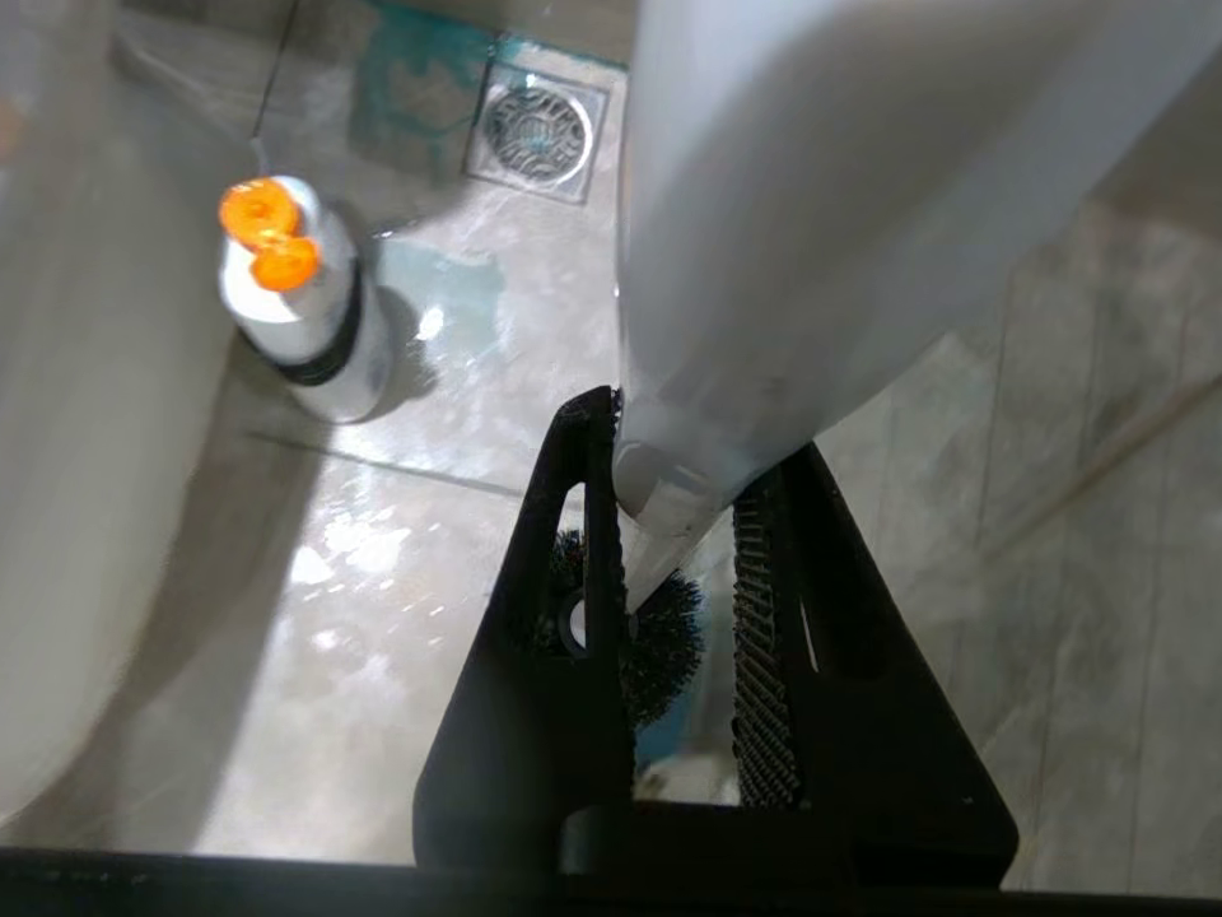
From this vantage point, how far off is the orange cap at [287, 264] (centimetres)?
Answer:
around 35 cm
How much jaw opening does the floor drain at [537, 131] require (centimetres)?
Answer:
around 10 cm
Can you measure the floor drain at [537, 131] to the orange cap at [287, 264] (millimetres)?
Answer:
around 367 mm
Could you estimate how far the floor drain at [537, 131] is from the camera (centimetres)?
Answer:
around 66 cm
